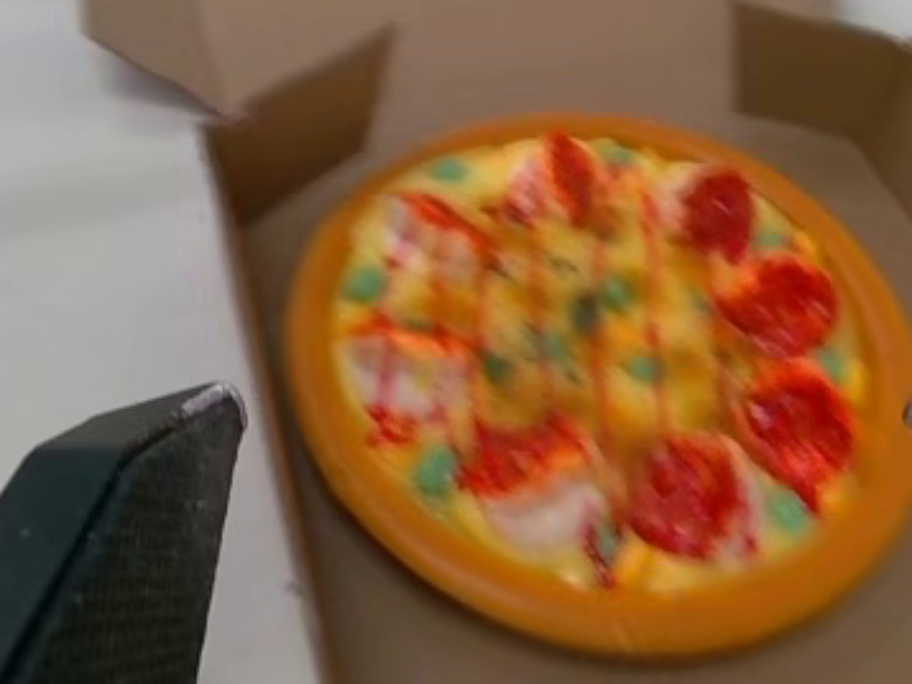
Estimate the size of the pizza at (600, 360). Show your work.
Actual size ≈ 14.4 cm
Endpoints: (333, 284), (859, 434)
Size in pixels = √((859 - 333)² + (434 - 284)²) = 547 px
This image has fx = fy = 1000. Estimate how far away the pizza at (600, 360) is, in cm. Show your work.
Depth = focal length · actual size / size in pixels = 1000 · 14.4 / 547 = 26.3 cm
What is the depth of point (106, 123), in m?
0.316
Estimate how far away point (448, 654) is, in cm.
23.2
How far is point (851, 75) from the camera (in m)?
0.329
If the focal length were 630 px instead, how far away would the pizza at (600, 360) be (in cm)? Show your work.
Depth = focal length · actual size / size in pixels = 630 · 14.4 / 547 = 16.6 cm
